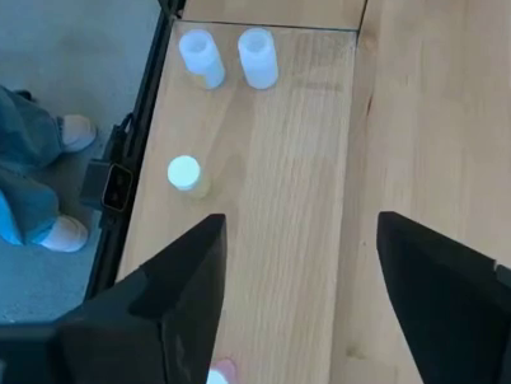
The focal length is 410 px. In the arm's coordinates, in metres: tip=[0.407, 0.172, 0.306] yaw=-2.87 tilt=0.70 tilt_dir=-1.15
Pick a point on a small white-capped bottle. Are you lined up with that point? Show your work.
Small white-capped bottle: pixel (197, 46)
Going straight down, the gripper lands at: (313, 279)
Error right in the picture ≈ -0.096 m
Error up in the picture ≈ 0.197 m
Picture right, in the arm's axes = (cos(yaw), sin(yaw)) = (cos(-2.87), sin(-2.87)) = (-0.963, -0.268)
Picture up, in the arm's axes = (-sin(yaw), cos(yaw)) = (0.268, -0.963)
Move = error right × picture right + error up × picture up = -0.096 × (-0.963, -0.268) + 0.197 × (0.268, -0.963) = (0.145, -0.164) m
Goal = tip + move = (0.407, 0.172) + (0.145, -0.164) = (0.552, 0.008) m
Distance to move = √(0.145² + (-0.164)²) = 0.219 m
Lined up (within 0.02 m)? 0.219 ≥ 0.02, so no
